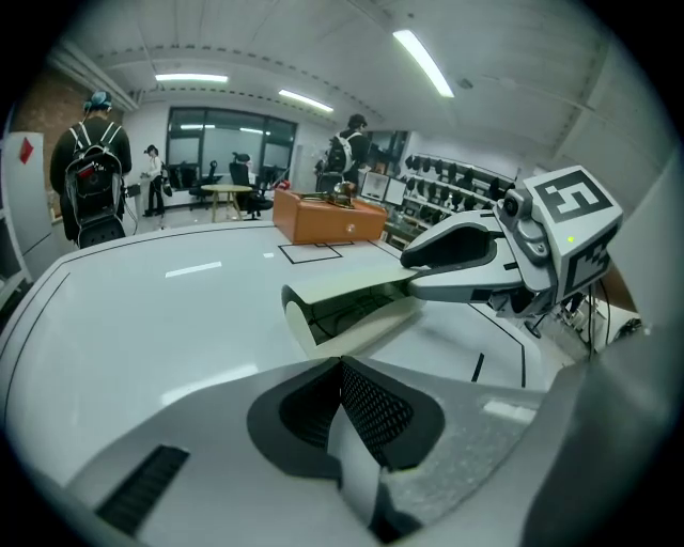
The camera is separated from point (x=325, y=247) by 12in.
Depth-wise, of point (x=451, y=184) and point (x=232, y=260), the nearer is point (x=232, y=260).
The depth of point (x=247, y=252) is 9in.
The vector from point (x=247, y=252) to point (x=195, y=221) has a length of 145in.
